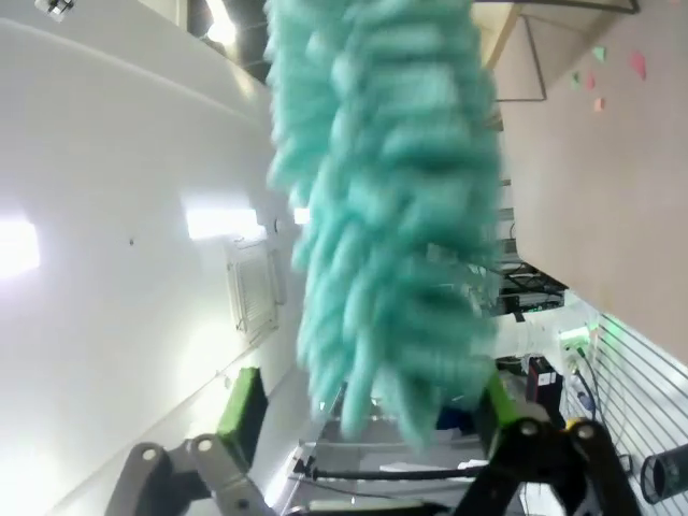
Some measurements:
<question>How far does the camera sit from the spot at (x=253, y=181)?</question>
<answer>345.4 centimeters</answer>
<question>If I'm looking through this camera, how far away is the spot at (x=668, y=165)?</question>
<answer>30.6 centimeters</answer>
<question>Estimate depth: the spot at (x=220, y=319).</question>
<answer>274.5 centimeters</answer>
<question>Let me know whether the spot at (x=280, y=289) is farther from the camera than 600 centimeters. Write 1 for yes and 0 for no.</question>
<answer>0</answer>
